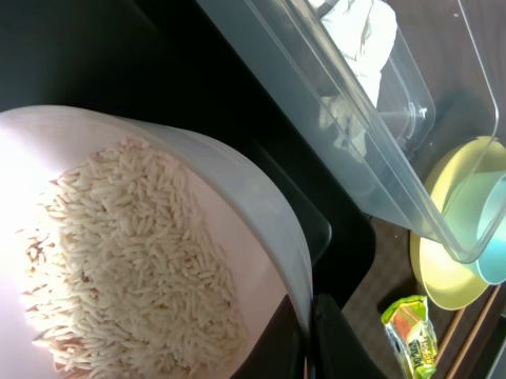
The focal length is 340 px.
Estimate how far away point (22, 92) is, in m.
0.158
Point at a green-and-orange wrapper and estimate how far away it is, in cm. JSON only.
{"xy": [408, 325], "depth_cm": 34.3}
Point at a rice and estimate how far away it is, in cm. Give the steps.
Location: (134, 314)
Endpoints: (24, 297), (213, 241)
Apparent span = √((213 − 24)² + (297 − 241)²) = 197 px
True span ≈ 7.1 cm
Distance = focal length × true span ÷ apparent span = 340 × 7.1 ÷ 197 = 12.3 cm
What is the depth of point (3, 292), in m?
0.120
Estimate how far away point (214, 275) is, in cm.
13.1
